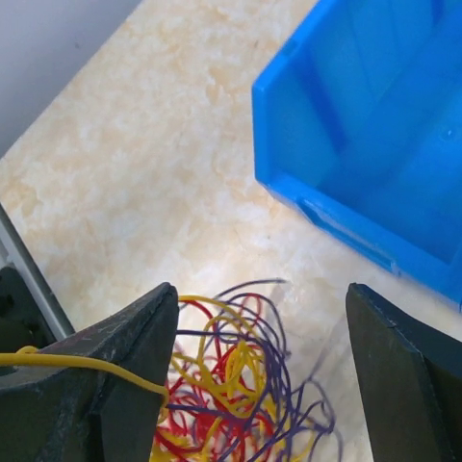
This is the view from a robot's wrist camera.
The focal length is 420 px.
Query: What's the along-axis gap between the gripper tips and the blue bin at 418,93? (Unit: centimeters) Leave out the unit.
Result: 21.0
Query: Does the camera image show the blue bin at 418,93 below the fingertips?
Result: no
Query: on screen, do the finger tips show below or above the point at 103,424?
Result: above
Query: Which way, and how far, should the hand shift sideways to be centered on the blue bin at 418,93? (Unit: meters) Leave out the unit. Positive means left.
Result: -0.115
